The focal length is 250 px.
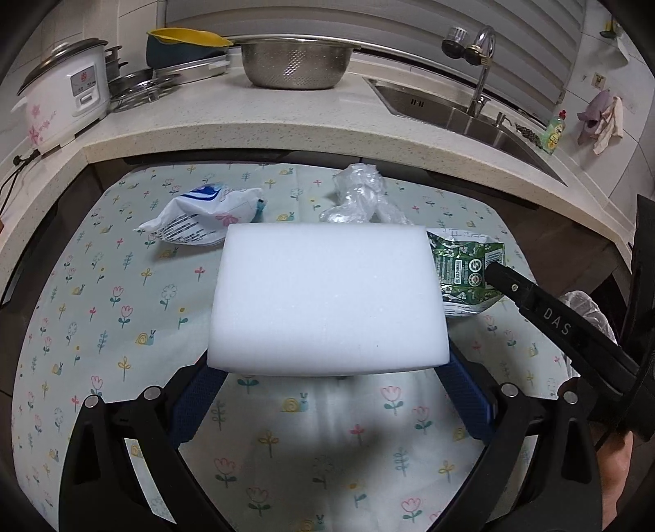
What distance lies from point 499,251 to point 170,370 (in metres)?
0.282

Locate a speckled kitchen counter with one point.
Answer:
(286, 122)

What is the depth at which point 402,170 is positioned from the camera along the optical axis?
359mm

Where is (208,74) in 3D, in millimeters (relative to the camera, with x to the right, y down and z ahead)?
(-331, -527, 485)

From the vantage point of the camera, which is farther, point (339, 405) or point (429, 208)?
point (429, 208)

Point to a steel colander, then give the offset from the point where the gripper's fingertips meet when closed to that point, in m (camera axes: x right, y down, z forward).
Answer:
[295, 61], offset (-0.062, -0.419, 0.227)

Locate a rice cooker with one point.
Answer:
(66, 90)

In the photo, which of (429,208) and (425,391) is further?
(429,208)

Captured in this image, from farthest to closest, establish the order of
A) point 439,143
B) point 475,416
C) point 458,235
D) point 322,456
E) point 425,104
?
point 425,104, point 439,143, point 458,235, point 322,456, point 475,416

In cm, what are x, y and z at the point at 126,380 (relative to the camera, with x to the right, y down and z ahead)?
(-16.9, 9.6, 14.3)

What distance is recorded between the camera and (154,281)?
0.206 m

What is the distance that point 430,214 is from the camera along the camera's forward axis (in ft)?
1.039

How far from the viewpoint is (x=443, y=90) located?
2.219ft

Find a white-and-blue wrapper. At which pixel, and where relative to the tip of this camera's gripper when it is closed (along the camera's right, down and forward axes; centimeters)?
[204,216], offset (-10.9, -7.8, 7.0)

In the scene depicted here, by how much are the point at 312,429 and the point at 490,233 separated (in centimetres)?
34.4

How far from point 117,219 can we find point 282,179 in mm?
245

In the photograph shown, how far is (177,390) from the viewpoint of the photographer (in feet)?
0.224

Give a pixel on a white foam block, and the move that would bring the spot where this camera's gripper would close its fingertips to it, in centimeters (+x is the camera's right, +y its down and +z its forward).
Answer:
(327, 298), offset (0.0, -2.2, -3.0)

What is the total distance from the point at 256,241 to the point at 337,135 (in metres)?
0.260

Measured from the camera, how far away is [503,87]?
65.1 centimetres

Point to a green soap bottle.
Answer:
(552, 133)

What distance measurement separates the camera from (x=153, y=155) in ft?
1.004

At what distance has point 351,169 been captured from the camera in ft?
0.906
